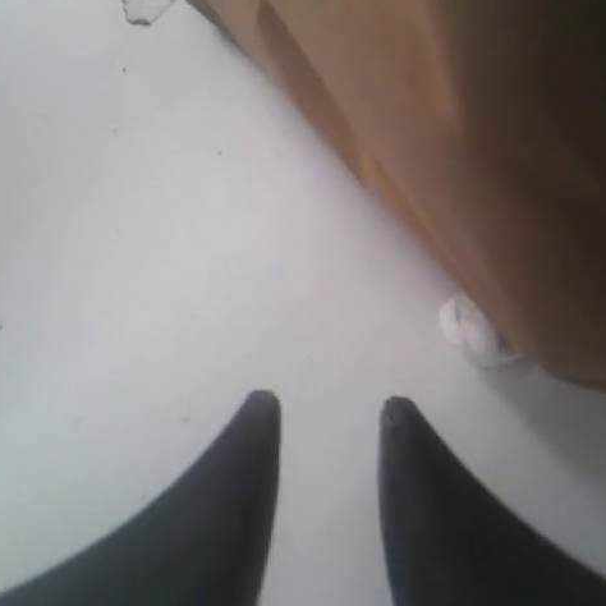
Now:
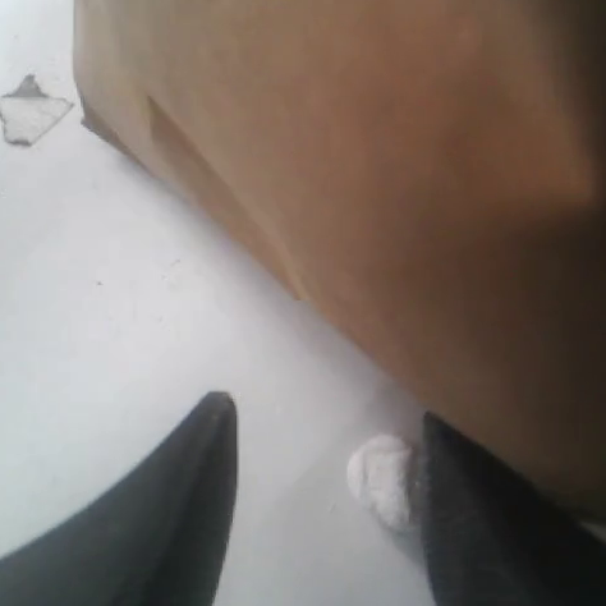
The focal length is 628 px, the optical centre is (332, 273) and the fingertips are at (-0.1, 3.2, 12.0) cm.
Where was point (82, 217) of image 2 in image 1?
[196, 92]
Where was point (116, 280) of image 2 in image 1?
[228, 151]
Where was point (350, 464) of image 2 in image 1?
[442, 312]
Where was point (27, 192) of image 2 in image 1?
[148, 67]
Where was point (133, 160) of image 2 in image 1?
[229, 38]
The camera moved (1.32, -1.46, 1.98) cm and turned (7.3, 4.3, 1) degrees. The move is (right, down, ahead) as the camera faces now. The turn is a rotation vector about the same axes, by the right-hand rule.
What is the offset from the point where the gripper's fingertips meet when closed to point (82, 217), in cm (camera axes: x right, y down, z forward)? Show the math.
In image 1: (196, 92)
Lens distortion: small
With the camera's turn undone = (196, 92) rotated by (-7.3, -4.3, -1) degrees = (148, 176)
Parallax in x = 148 − 82 = 66 px
Pixels from centre = 148 − 332 = -184 px
Depth = (focal length × move right − pixels from centre × move ahead) ÷ parallax = (628 × 1.32 − (-184) × 1.98) ÷ 66 = (828.96 − (-364.32)) ÷ 66 = 1193.28 ÷ 66 = 18.1 cm
Right of the camera = (x − centre x) × depth ÷ focal length = (82 − 332) × 18.1 ÷ 628 = -7.2 cm
Down from the camera = (y − centre y) × depth ÷ focal length = (217 − 273) × 18.1 ÷ 628 = -1.6 cm
Offset = (right, down, depth) − fingertips = (-7.2, -1.6, 18.1) − (-0.1, 3.2, 12.0) = (-7.1, -4.8, 6.1) cm
Is that point where the fingertips would close? no
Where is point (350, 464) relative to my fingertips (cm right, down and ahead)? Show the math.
In image 1: (442, 312)
Lens distortion: small
With the camera's turn undone = (442, 312) rotated by (-7.3, -4.3, -1) degrees = (397, 391)
Parallax in y = 391 − 464 = -73 px
Pixels from centre = 391 − 273 = 118 px
Depth = (focal length × move down − pixels from centre × move ahead) ÷ parallax = (628 × (-1.46) − 118 × 1.98) ÷ (-73) = (-916.88 − 233.64) ÷ (-73) = -1150.52 ÷ (-73) = 15.8 cm
Right of the camera = (x − centre x) × depth ÷ focal length = (350 − 332) × 15.8 ÷ 628 = 0.5 cm
Down from the camera = (y − centre y) × depth ÷ focal length = (464 − 273) × 15.8 ÷ 628 = 4.8 cm
Offset = (right, down, depth) − fingertips = (0.5, 4.8, 15.8) − (-0.1, 3.2, 12.0) = (0.6, 1.6, 3.8) cm
Is that point where the fingertips would close? no
